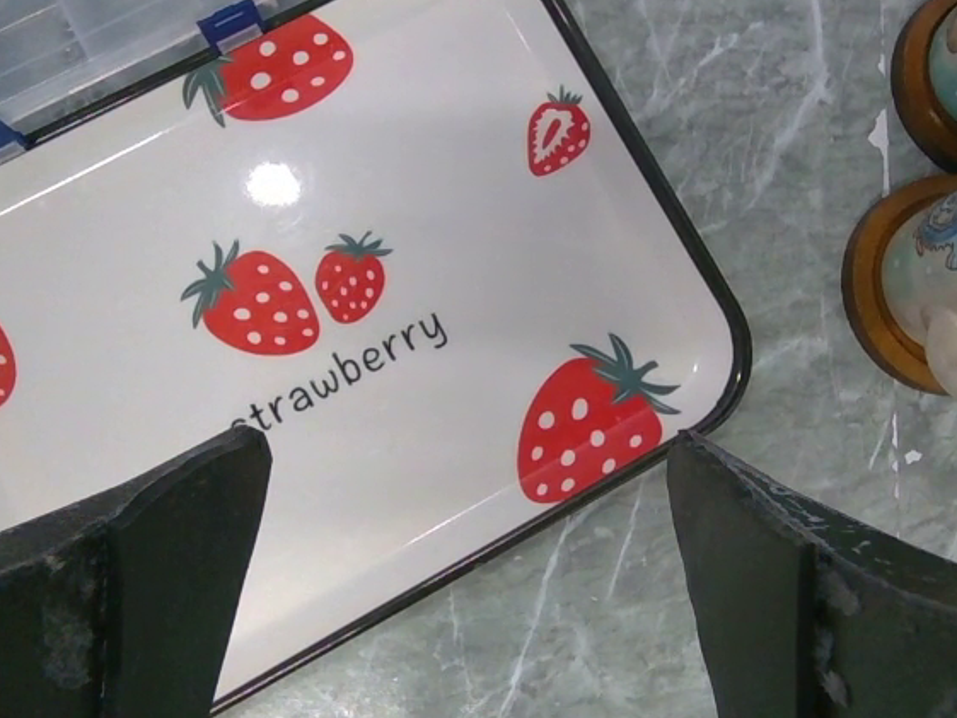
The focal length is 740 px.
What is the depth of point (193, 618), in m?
0.113
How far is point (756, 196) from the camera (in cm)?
36.6
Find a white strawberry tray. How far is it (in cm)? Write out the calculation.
Position in the image: (348, 248)
Endpoints: (158, 81), (433, 586)
Size in the image = √((433 - 158)² + (586 - 81)²) = 575 px
True size ≈ 26.5 cm
Depth = focal length × true size / size in the image = 740 × 26.5 / 575 = 34.1 cm
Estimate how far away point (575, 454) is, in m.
0.343
